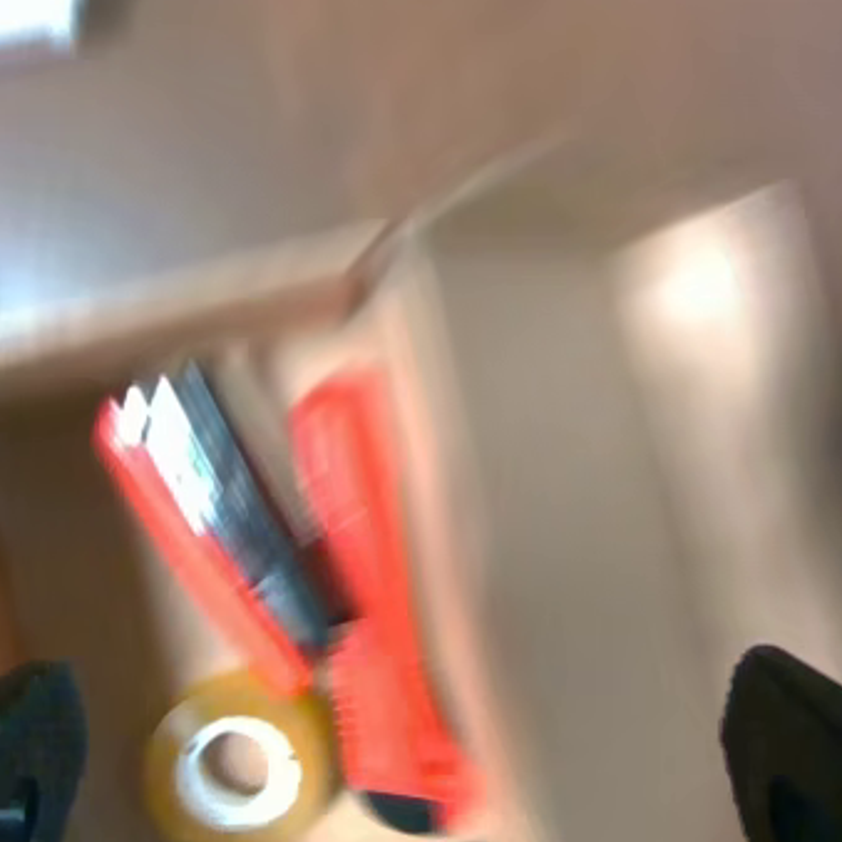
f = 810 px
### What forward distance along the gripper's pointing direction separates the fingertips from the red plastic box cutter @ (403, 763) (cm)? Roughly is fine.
12

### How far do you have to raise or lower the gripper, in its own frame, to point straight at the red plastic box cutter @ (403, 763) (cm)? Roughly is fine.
14 down

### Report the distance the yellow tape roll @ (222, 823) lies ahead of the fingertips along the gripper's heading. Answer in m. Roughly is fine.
0.11

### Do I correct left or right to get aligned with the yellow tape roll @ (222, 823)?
left

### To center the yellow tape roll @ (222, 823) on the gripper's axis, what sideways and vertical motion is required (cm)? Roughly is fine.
6 left / 16 down

